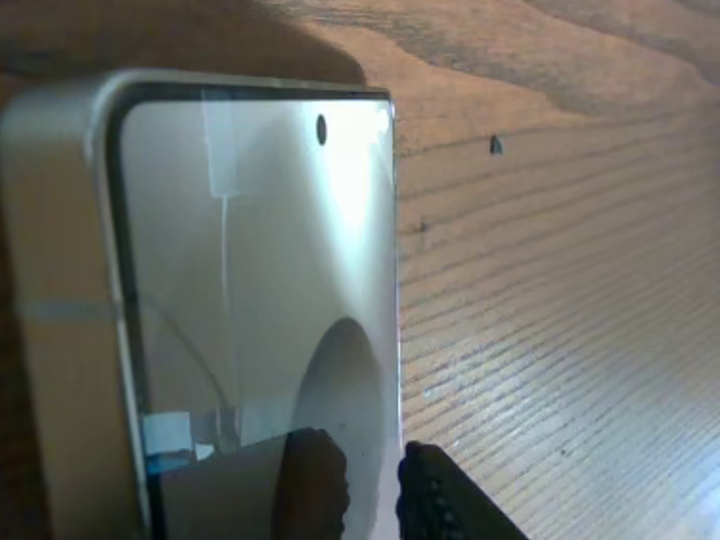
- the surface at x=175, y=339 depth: 2.6 inches
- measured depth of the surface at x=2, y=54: 2.7 inches
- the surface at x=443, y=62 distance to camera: 4.7 inches
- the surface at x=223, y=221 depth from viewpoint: 2.8 inches
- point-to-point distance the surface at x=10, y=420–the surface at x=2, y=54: 1.7 inches
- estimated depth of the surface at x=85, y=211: 2.3 inches
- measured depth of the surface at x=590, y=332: 7.0 inches
